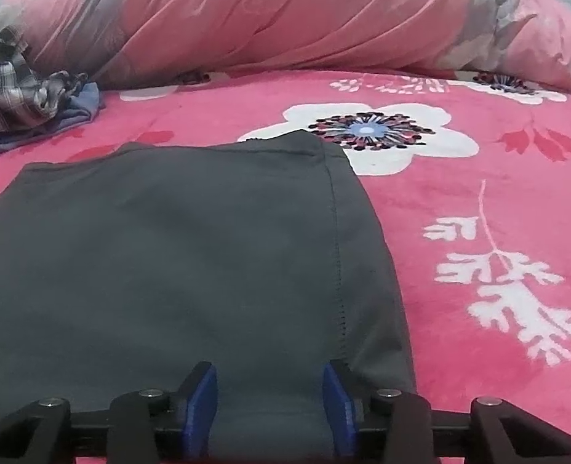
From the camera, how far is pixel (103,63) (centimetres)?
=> Roughly 66.8 cm
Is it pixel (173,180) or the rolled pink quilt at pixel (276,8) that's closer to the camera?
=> Pixel (173,180)
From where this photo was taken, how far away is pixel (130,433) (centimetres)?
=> Roughly 7.4 cm
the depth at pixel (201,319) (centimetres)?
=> Roughly 17.5 cm
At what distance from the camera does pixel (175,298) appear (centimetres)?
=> Roughly 18.7 cm
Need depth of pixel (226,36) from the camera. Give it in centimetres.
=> Roughly 66.9 cm
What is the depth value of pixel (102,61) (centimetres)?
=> Roughly 66.4 cm
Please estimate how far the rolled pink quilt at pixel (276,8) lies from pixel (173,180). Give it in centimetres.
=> Roughly 47.7 cm
